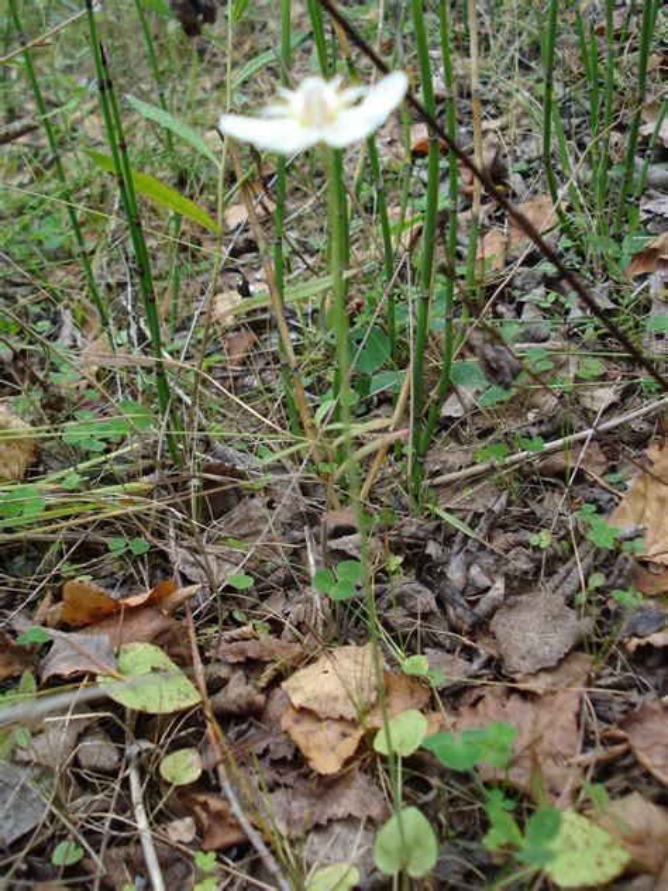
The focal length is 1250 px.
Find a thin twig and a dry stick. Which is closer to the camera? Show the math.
Thin twig: at (220, 762), depth ~ 30.0 cm
Dry stick: at (275, 306), depth ~ 34.9 cm
Depths: 30.0 < 34.9
Answer: thin twig
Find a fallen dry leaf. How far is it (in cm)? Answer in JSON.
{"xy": [539, 726], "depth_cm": 29.4}
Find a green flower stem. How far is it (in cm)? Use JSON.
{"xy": [338, 298], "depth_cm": 24.6}
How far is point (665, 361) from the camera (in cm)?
37.4
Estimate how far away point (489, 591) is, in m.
0.335
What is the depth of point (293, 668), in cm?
32.7
